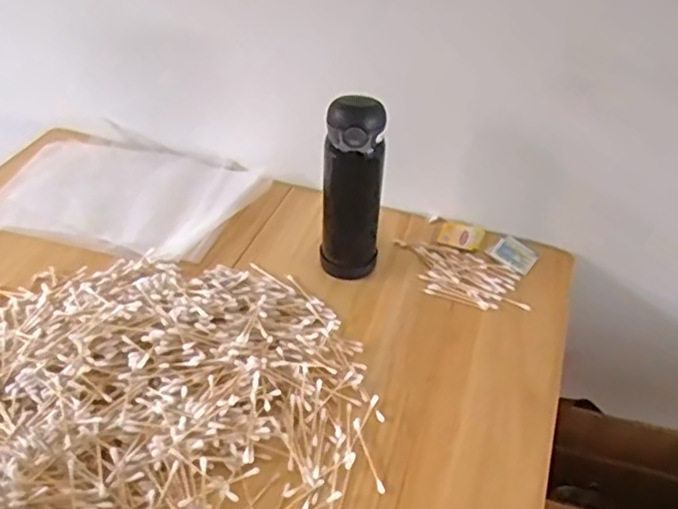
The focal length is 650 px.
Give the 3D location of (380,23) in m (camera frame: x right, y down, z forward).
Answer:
(0.043, -0.238, 0.673)

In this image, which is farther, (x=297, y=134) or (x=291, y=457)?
(x=297, y=134)

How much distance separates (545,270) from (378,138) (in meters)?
0.276

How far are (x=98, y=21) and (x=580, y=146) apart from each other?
0.601 metres

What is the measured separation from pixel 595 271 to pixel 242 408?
1.551ft

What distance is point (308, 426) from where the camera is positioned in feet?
1.988

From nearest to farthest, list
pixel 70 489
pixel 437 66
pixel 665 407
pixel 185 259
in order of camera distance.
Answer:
1. pixel 70 489
2. pixel 437 66
3. pixel 185 259
4. pixel 665 407

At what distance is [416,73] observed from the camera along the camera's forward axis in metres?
0.694

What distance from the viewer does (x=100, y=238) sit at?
2.544ft

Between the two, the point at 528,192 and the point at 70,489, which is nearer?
the point at 70,489

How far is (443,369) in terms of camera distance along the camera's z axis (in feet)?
2.170

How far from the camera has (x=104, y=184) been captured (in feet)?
2.690

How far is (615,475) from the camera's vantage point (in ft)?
2.643

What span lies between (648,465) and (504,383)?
27.9cm

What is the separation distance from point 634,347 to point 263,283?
0.511 metres

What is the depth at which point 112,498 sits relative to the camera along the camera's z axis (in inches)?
20.87

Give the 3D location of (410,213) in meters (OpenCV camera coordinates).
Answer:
(0.092, -0.053, 0.840)

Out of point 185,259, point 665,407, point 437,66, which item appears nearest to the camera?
point 437,66

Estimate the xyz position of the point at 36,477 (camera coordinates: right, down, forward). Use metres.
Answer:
(-0.243, 0.179, 0.523)

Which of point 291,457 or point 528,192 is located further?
point 528,192

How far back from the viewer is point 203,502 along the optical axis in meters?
0.535

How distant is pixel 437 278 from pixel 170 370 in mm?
315

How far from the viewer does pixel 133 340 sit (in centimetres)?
61.8
